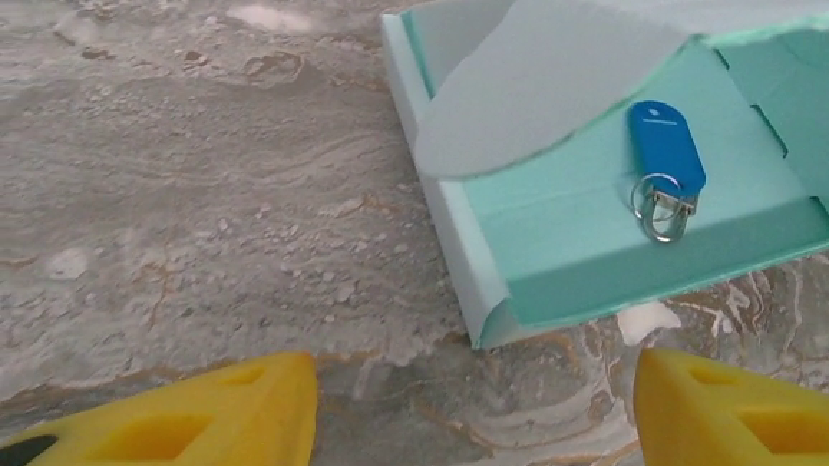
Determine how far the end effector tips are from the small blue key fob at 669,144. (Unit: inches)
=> 5.6
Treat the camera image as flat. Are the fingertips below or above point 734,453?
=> above
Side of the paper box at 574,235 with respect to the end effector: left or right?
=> right
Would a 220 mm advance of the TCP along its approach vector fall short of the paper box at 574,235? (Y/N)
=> N
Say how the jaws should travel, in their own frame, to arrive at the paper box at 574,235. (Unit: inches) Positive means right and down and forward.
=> 1.4, 1.2, 3.8
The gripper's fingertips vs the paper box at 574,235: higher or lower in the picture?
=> lower
